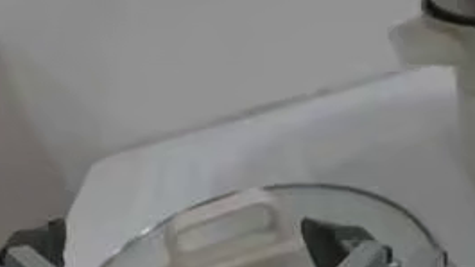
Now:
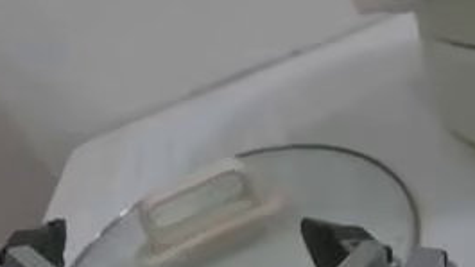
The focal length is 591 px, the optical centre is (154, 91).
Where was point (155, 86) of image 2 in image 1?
[180, 110]
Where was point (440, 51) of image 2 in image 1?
out of view
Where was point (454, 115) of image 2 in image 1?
out of view
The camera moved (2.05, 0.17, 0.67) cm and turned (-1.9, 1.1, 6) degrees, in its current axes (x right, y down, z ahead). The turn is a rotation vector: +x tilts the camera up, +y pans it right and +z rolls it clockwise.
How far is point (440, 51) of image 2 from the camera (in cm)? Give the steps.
Match in image 1: out of view, so can't triangulate
Depth by eye ≈ 40.6 cm
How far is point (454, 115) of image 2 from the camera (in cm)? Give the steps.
Match in image 1: out of view, so can't triangulate
Depth by eye ≈ 42.4 cm
